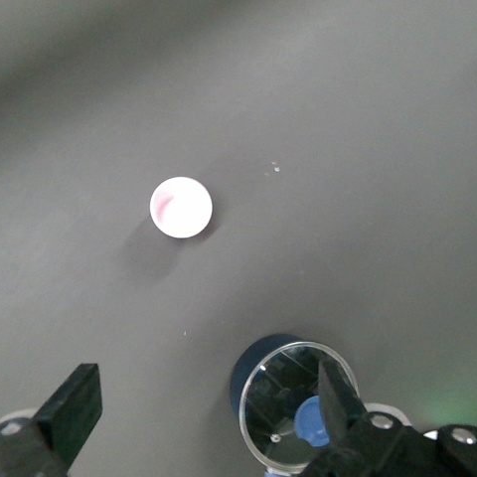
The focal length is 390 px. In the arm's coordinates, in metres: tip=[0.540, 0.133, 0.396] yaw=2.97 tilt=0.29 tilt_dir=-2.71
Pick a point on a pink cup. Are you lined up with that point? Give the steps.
Pink cup: pixel (181, 207)
Going straight down, the gripper lands at: (163, 307)
Gap right in the picture: about 0.020 m
Gap up in the picture: about 0.133 m
Picture right, in the arm's axes = (cos(yaw), sin(yaw)) = (cos(2.97), sin(2.97)) = (-0.985, 0.171)
Picture up, in the arm's axes = (-sin(yaw), cos(yaw)) = (-0.171, -0.985)
Move = gap right * picture right + gap up * picture up = 0.020 * (-0.985, 0.171) + 0.133 * (-0.171, -0.985) = (-0.042, -0.128) m
Goal = tip + move = (0.540, 0.133) + (-0.042, -0.128) = (0.498, 0.005) m
Length of the move = sqrt((-0.042)^2 + (-0.128)^2) = 0.135 m
Lined up (within 0.02 m)? 0.135 >= 0.02, so no
